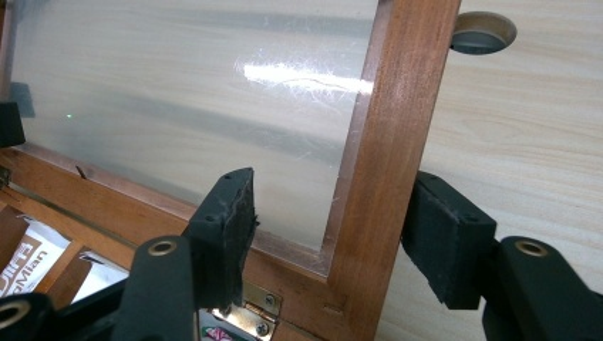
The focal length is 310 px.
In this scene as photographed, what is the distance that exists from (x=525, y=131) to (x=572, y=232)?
0.060m

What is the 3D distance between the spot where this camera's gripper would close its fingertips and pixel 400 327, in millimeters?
79

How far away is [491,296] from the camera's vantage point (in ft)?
0.221

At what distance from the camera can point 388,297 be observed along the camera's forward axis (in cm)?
14.6

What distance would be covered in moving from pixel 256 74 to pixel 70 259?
178 mm

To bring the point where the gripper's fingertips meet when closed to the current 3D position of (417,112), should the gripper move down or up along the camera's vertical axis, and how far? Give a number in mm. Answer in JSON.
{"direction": "up", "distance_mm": 22}

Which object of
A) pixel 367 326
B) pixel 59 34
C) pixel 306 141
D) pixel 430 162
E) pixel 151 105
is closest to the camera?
pixel 367 326

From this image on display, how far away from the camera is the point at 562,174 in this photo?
15.8cm

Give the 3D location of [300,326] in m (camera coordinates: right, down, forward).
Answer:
(0.000, 0.051, 0.101)

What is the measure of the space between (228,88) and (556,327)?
0.796 feet

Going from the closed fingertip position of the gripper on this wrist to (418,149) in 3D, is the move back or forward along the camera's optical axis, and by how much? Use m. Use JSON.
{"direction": "back", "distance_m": 0.031}

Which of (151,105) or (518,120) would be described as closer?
(518,120)

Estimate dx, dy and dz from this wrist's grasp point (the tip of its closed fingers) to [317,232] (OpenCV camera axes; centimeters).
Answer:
(0.0, 2.8, 5.8)

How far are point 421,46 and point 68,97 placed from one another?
1.098 ft

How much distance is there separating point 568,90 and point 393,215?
177 millimetres

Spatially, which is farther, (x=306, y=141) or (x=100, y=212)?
(x=306, y=141)

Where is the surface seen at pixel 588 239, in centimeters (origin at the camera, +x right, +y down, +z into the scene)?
(13.2, 3.2, 14.1)

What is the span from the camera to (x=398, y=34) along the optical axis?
0.273 ft

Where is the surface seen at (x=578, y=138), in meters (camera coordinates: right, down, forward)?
(0.150, -0.017, 0.166)

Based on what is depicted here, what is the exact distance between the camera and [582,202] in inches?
5.87

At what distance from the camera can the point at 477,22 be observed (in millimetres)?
229

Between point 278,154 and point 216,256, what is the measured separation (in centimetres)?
13.6

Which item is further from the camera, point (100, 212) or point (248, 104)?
point (248, 104)

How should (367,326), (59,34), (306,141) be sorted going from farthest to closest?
1. (59,34)
2. (306,141)
3. (367,326)

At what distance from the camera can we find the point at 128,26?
34.3cm

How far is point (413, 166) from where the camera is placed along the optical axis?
8.2 centimetres

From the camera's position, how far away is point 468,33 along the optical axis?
0.227m
